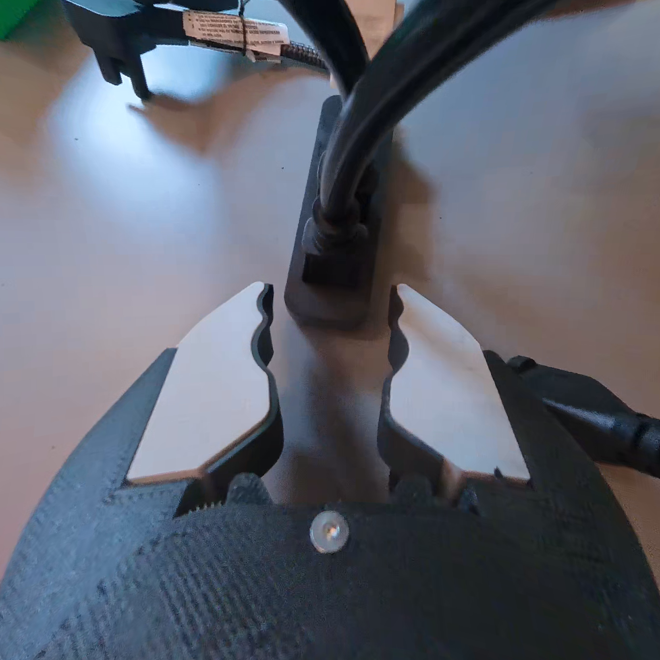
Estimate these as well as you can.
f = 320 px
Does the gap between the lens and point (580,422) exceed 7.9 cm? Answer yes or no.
yes
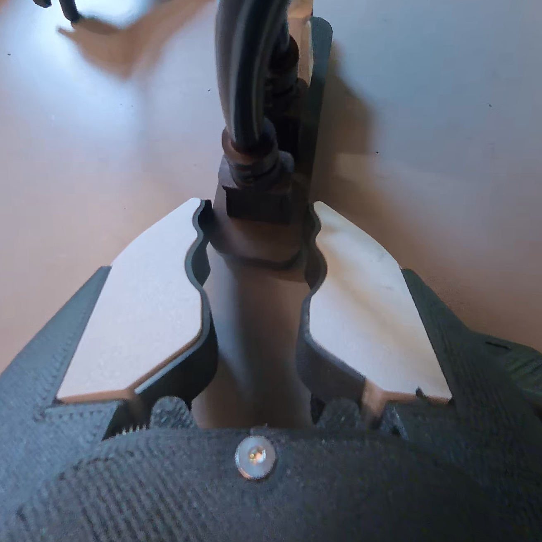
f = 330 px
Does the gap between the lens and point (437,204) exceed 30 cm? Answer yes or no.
no
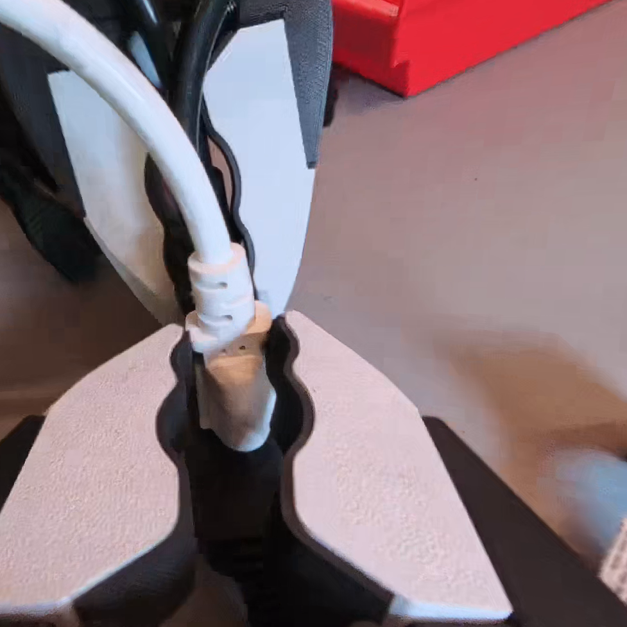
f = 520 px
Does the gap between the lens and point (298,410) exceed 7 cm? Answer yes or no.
yes
